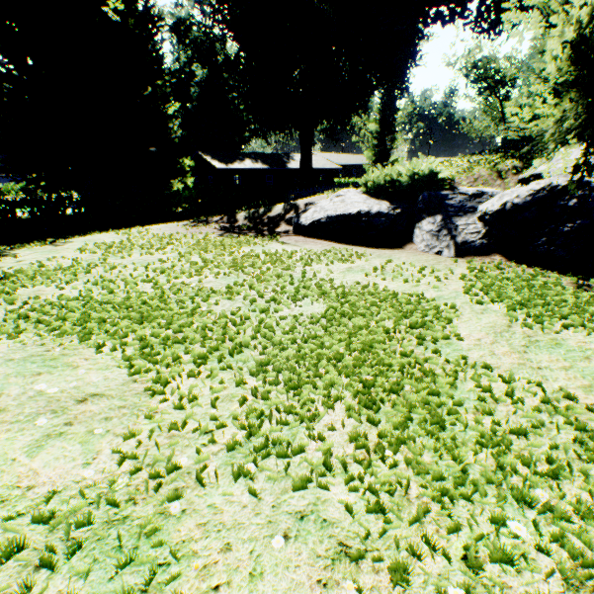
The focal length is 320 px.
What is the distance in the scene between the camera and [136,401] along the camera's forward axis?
2826 millimetres

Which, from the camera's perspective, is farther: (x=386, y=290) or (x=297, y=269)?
(x=297, y=269)

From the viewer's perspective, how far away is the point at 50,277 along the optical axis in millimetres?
6260

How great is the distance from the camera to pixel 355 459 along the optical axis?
7.19 ft

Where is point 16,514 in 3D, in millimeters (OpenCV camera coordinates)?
(-1645, 1276, 1879)

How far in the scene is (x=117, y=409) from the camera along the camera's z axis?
2.72m

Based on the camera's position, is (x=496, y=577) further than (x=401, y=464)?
No

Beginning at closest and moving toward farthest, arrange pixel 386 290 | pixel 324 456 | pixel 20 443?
1. pixel 324 456
2. pixel 20 443
3. pixel 386 290

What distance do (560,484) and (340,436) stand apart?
1.44 m

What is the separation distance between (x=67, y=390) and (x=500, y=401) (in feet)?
12.8

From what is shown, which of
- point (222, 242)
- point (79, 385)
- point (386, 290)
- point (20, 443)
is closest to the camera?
point (20, 443)

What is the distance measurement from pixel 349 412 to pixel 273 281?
12.2 feet

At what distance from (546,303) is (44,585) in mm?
5962

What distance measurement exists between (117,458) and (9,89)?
24982 millimetres

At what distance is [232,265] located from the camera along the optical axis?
6904 mm

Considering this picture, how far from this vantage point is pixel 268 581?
1555 millimetres

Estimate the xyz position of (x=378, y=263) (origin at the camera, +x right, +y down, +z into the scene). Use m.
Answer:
(1.82, -0.75, 7.06)

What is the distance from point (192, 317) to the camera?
436 cm

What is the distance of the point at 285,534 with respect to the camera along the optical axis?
1767 millimetres

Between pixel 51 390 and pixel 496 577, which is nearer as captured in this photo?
pixel 496 577

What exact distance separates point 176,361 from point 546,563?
10.7 feet

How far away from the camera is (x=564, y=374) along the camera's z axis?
3.10 m

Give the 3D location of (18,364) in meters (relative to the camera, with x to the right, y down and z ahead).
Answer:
(-2.87, 0.69, 3.31)
